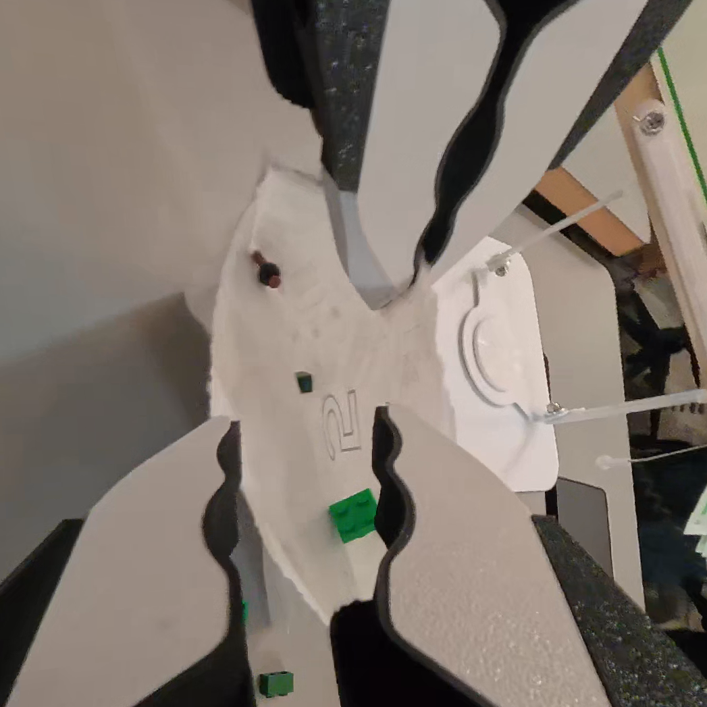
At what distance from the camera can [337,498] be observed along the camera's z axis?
0.14m

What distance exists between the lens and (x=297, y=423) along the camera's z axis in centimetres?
14.3

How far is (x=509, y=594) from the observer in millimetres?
75

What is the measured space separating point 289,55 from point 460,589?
0.12 meters

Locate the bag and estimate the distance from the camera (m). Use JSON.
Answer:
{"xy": [298, 344], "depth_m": 0.153}

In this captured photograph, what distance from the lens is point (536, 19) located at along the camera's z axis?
0.408 ft

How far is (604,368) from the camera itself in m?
0.62

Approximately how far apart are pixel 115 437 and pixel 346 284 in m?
0.16

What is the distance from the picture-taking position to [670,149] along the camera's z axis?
1.103ft

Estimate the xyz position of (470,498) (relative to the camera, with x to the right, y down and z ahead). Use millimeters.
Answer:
(21, 27, 96)

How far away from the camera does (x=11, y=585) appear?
0.07 m

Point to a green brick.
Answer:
[352, 514]

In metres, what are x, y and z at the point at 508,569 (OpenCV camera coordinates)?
(0.023, 0.034, 0.079)

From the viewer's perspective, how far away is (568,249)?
637mm
